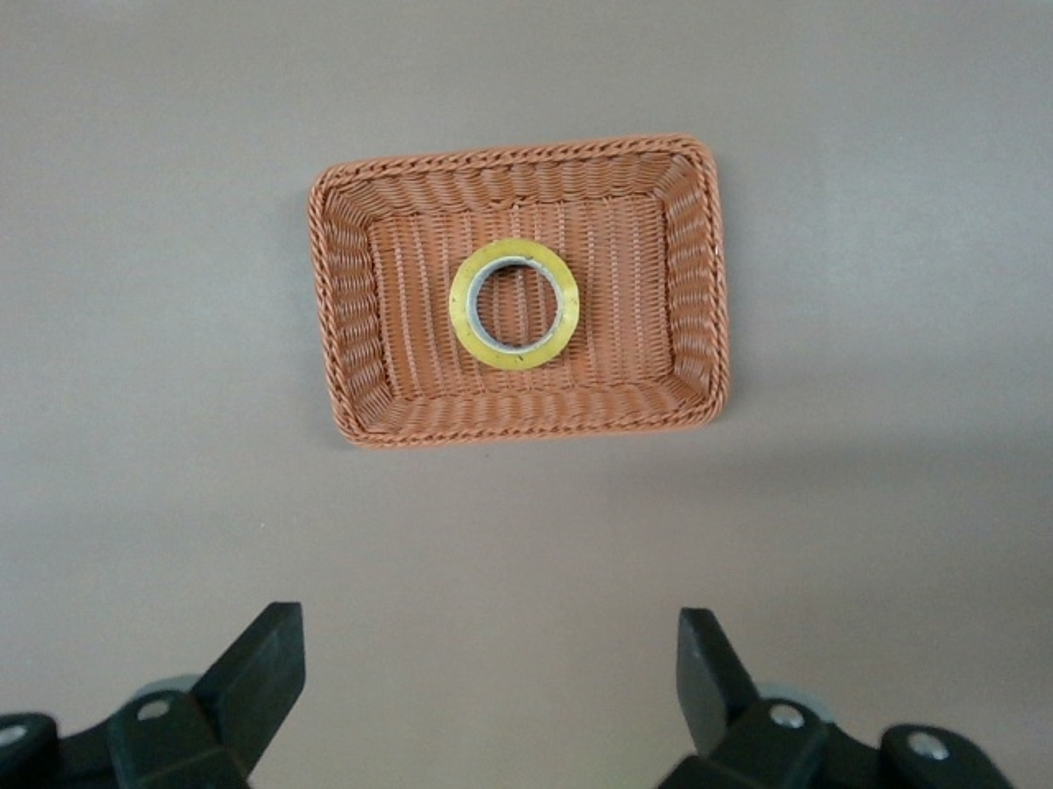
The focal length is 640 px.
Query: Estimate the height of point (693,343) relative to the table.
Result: 1.3 in
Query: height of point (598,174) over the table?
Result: 1.3 in
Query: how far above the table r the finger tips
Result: 17.8 in
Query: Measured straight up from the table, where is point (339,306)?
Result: 1.9 in
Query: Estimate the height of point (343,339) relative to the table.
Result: 1.9 in
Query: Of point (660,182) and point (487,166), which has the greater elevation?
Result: Point (487,166)
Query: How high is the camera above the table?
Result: 23.9 in
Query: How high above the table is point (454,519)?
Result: 0.0 in
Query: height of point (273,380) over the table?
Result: 0.0 in
